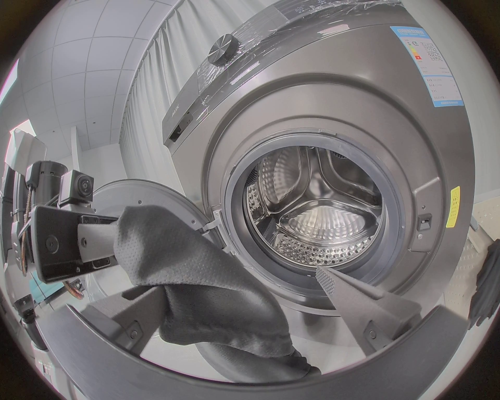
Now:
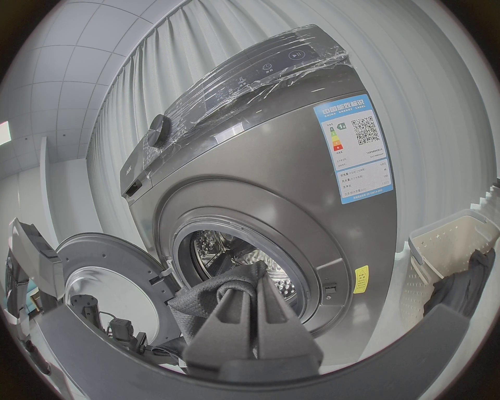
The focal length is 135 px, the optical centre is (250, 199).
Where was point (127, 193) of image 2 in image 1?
[171, 138]
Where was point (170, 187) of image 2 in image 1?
[235, 105]
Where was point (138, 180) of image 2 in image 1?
[188, 114]
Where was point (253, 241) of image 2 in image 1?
[348, 152]
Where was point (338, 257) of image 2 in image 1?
[436, 176]
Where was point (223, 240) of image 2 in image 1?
[268, 203]
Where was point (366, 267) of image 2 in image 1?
[458, 189]
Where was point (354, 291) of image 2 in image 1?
[446, 225]
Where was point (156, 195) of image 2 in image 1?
[212, 123]
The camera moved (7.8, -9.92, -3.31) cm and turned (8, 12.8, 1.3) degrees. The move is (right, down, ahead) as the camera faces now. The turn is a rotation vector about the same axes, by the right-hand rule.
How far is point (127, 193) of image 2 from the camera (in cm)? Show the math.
Match in image 1: (171, 138)
Lens distortion: too large to triangulate
Depth ≈ 31.4 cm
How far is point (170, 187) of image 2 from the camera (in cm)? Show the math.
Match in image 1: (235, 105)
Lens distortion: too large to triangulate
Depth ≈ 22.8 cm
